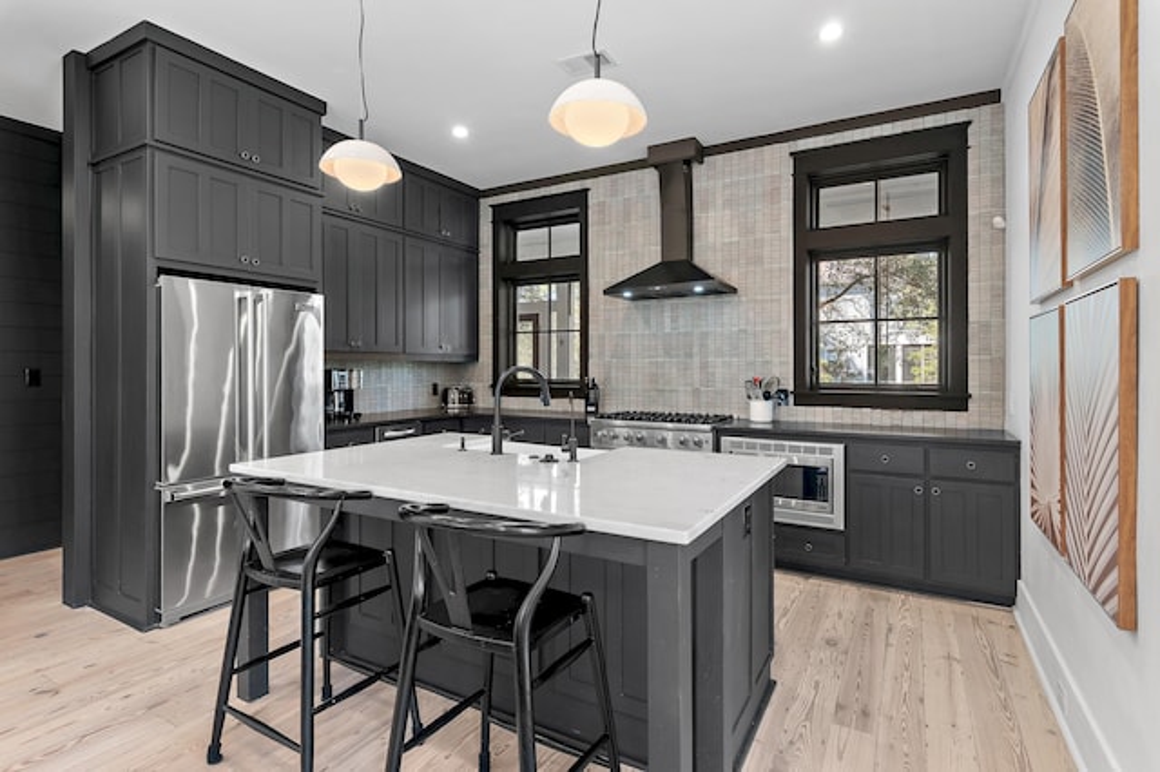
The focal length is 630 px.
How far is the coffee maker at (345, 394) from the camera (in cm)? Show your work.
Opposite edges: (343, 368), (343, 420)
Real size ≈ 39.6 cm
Size in pixels = 420 - 368 = 52 px
Depth = focal length * real size / size in pixels = 630 * 39.6 / 52 = 479.8 cm
